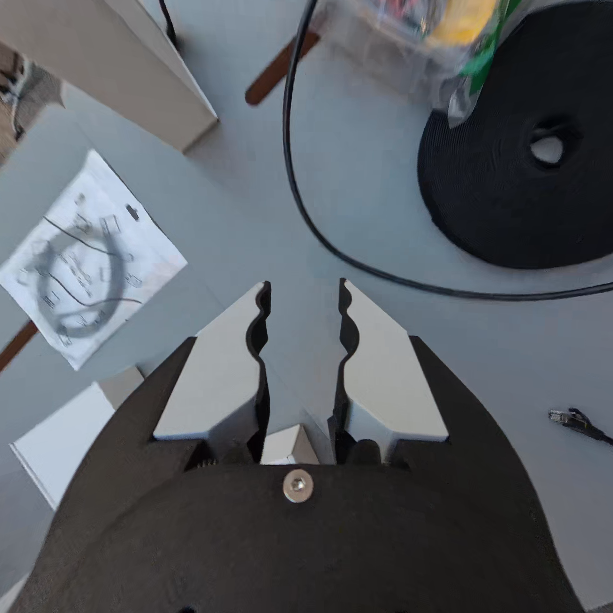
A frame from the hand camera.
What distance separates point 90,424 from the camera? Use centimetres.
about 27.7 centimetres

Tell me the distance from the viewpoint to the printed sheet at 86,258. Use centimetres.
about 31.2 centimetres

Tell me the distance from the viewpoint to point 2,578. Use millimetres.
about 419 millimetres

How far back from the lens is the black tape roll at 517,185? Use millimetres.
about 202 millimetres

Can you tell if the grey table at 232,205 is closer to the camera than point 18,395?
yes

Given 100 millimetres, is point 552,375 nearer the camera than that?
no

